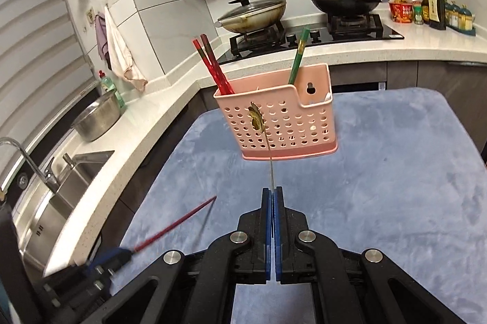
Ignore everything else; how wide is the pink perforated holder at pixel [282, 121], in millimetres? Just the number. 180
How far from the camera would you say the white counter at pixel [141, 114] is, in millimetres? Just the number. 648
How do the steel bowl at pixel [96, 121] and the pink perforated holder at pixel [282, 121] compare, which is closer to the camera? pink perforated holder
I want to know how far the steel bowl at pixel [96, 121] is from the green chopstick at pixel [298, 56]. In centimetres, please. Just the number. 78.6
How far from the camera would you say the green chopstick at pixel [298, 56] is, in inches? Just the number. 12.4
